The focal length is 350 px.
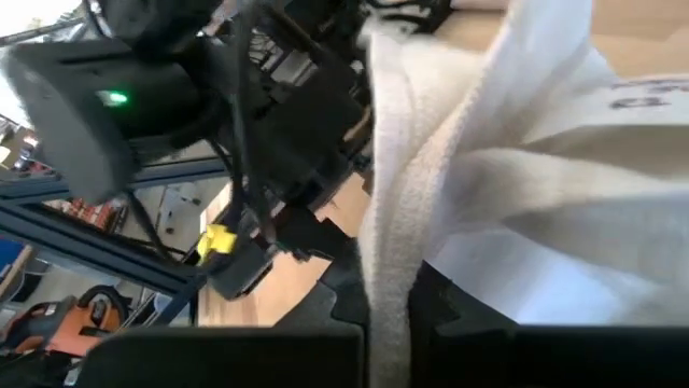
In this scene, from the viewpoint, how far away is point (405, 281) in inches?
2.90

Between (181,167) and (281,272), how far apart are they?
0.540ft

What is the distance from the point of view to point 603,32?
22.8 cm

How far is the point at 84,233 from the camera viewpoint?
1.285ft

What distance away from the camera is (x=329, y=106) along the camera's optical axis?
0.562 feet

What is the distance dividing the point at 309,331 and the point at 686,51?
260mm

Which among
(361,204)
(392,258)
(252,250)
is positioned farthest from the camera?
(361,204)

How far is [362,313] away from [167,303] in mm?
482

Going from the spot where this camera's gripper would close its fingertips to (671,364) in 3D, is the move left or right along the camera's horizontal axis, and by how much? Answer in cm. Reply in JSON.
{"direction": "right", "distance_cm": 2.2}

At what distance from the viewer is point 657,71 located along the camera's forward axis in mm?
192

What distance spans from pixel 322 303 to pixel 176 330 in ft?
0.105

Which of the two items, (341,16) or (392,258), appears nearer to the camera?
(392,258)

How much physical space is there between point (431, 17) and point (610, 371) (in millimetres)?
424

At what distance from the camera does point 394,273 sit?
80 millimetres

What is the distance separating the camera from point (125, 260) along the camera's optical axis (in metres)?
0.418

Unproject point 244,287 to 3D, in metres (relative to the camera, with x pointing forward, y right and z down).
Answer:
(0.191, -0.054, 0.051)

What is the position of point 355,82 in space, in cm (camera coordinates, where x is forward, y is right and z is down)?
(17.1, 0.7, -5.5)

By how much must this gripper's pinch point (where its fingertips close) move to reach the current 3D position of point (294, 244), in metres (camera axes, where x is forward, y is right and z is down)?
(0.082, -0.037, 0.009)

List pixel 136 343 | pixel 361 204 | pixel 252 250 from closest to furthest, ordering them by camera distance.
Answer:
pixel 136 343 → pixel 252 250 → pixel 361 204

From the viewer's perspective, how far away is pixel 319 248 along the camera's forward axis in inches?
7.75

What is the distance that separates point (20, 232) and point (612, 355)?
49.1 centimetres

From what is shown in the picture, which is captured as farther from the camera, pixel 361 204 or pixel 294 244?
pixel 361 204

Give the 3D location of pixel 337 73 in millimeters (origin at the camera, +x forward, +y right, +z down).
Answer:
(168, -2, -58)

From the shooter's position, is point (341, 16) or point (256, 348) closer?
point (256, 348)

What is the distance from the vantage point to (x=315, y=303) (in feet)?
0.206

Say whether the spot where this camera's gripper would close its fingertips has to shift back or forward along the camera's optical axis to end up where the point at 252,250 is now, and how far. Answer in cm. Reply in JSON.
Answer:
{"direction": "forward", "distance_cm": 7.8}

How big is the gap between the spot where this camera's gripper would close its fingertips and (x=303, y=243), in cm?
9.1
